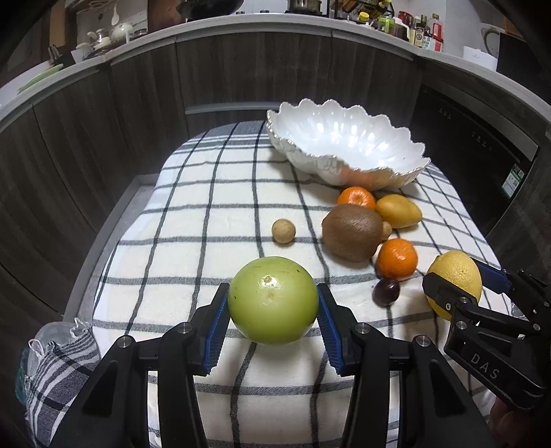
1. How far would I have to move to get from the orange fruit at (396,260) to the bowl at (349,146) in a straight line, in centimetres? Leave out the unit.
28.2
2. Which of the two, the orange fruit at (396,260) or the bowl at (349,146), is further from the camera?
bowl
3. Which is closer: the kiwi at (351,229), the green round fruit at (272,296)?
green round fruit
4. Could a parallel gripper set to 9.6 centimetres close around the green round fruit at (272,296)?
Yes.
